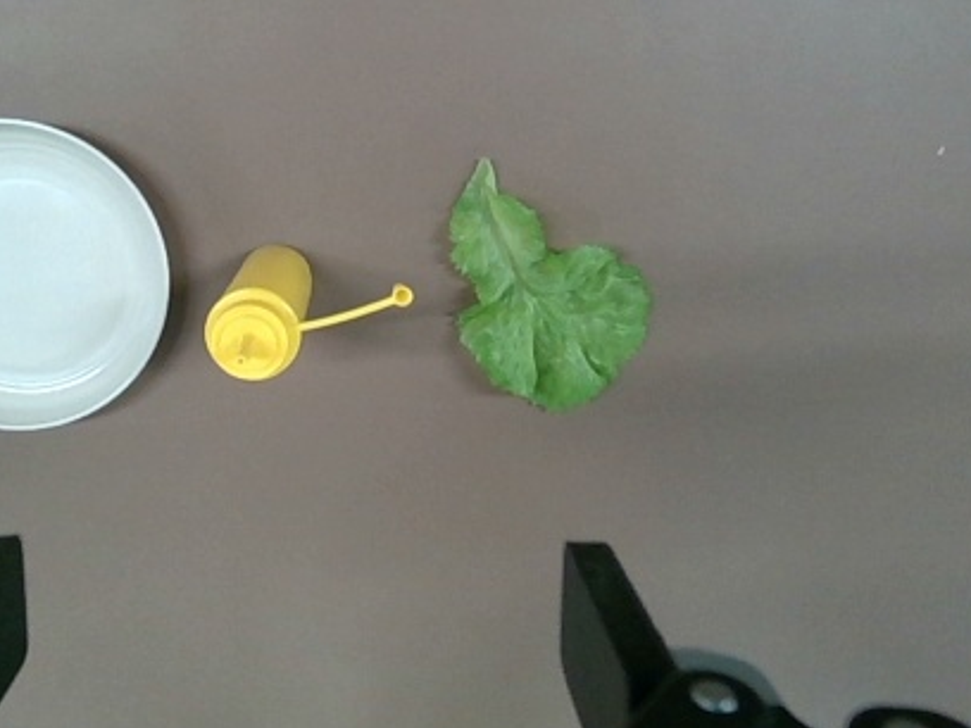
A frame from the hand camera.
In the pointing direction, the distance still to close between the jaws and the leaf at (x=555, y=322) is 17 in.
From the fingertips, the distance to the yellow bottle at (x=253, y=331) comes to 11 in.
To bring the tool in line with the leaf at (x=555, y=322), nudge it right.
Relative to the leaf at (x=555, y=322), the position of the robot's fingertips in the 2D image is lower.
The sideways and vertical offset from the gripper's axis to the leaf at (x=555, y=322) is 5 in to the right and 2 in down.
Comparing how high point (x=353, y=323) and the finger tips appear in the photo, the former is higher.
